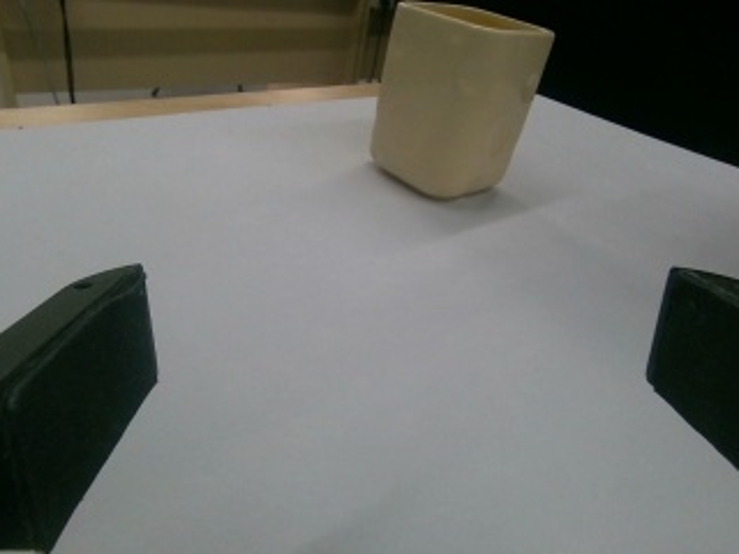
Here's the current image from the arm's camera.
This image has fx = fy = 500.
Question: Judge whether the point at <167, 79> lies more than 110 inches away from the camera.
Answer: No.

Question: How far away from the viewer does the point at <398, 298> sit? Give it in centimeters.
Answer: 25.0 centimeters.

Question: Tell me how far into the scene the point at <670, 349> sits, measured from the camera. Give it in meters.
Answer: 0.093 meters.

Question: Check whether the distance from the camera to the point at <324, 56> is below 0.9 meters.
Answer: No.

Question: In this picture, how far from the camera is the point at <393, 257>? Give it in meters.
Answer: 0.281 meters.

